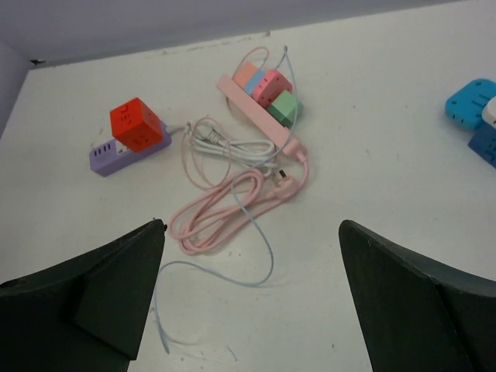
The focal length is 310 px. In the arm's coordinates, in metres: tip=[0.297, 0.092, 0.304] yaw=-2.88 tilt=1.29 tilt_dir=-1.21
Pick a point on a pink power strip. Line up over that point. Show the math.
Pink power strip: pixel (262, 119)
Where the gripper would land: (321, 284)
Gap right in the picture: about -0.065 m
Gap up in the picture: about 0.242 m
Picture right, in the arm's axes = (cos(yaw), sin(yaw)) = (cos(-2.88), sin(-2.88)) = (-0.966, -0.259)
Picture up, in the arm's axes = (-sin(yaw), cos(yaw)) = (0.259, -0.966)
Move = gap right * picture right + gap up * picture up = -0.065 * (-0.966, -0.259) + 0.242 * (0.259, -0.966) = (0.125, -0.217) m
New position = tip + move = (0.297, 0.092) + (0.125, -0.217) = (0.422, -0.125) m
Distance to move = sqrt(0.125^2 + (-0.217)^2) = 0.250 m
Lined up to begin with (within 0.02 m)? 0.250 >= 0.02, so no
